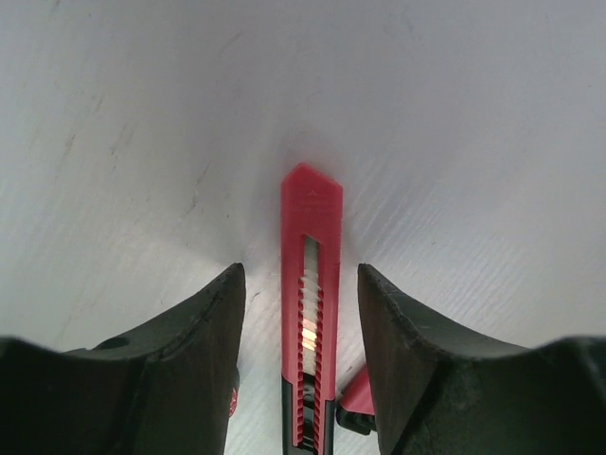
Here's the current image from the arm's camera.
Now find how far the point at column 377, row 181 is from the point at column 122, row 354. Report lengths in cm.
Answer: 10.7cm
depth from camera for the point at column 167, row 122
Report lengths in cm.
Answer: 13.2cm
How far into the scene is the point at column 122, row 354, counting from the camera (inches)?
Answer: 2.5in
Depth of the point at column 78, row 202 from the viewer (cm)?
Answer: 14.2cm
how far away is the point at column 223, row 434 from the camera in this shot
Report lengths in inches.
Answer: 4.4in
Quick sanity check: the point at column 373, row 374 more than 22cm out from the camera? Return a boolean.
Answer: false
